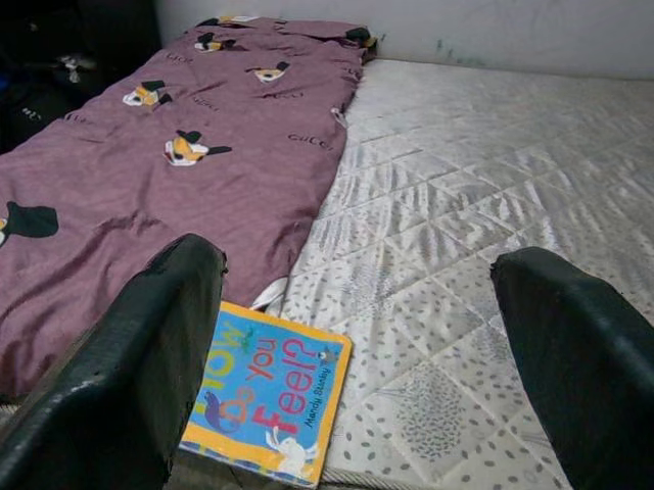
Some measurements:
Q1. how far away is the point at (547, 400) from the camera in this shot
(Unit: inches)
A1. Close to 3.2 in.

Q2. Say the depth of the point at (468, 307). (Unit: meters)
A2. Depth: 0.538 m.

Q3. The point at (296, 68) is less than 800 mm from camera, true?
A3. nope

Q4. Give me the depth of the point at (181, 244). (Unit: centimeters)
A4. I'd estimate 8.7 cm.

